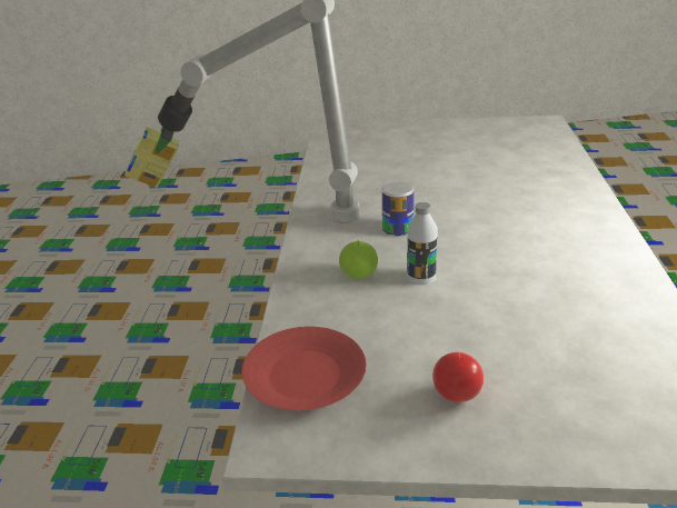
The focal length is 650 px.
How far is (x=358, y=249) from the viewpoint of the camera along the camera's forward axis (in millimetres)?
1355

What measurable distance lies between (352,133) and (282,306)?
3.056 ft

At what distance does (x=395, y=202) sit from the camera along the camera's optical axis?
4.880ft

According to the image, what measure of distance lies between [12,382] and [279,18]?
177.6 centimetres

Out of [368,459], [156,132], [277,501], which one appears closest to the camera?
[368,459]

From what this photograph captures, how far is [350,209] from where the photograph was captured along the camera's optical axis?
158.9cm

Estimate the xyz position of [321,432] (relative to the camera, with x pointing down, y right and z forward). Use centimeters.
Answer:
(28.2, -2.6, 103.3)

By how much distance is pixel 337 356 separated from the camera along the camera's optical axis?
3.858ft

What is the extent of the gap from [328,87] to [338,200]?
0.282 metres

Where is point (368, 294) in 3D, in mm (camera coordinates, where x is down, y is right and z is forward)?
(82, 61, 1347)

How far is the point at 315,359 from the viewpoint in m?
1.176

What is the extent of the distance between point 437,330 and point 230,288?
1.747m

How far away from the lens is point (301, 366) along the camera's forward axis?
1.162 meters

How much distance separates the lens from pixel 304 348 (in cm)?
120.0

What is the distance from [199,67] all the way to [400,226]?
0.579m

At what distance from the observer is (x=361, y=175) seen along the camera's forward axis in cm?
183.4

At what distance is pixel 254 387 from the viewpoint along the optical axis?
1100 millimetres

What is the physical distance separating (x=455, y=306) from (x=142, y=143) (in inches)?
35.35

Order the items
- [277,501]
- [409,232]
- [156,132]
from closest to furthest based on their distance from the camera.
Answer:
[409,232], [156,132], [277,501]

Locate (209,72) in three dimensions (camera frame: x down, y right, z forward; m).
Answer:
(-0.410, -0.292, 1.470)

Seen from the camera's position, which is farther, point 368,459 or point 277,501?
point 277,501

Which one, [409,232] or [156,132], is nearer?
[409,232]
